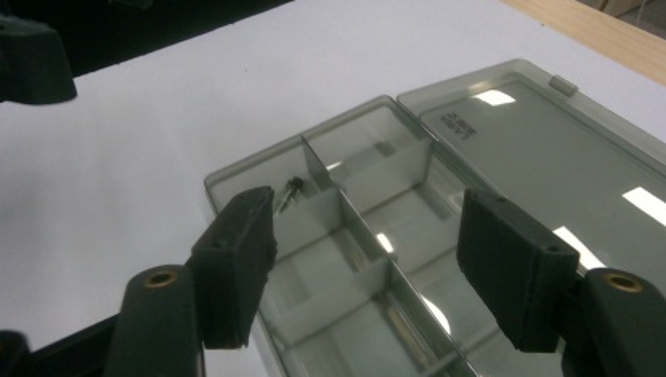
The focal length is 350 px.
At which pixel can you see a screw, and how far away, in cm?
(289, 190), 23.9 cm

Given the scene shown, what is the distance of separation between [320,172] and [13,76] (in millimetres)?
143

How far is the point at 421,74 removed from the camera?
0.304 m

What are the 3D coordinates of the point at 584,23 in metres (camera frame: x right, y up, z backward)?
(0.265, 0.174, -0.362)

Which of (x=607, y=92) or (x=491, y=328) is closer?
(x=491, y=328)

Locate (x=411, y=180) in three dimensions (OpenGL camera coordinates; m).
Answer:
(0.051, 0.005, -0.226)

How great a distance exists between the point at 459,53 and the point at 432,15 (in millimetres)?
68

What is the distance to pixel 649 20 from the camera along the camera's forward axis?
1477 mm

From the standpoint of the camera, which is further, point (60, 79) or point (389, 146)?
point (389, 146)

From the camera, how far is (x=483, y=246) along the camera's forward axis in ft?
0.283

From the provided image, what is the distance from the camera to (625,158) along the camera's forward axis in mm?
236

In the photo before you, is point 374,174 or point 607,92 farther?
point 607,92

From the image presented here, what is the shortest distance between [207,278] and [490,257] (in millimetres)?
64

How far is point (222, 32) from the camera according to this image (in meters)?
0.367

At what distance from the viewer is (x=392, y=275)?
0.572ft

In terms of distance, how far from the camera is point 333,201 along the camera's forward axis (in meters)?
0.196

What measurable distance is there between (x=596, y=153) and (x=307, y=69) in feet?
0.778

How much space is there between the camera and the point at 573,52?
0.997 feet
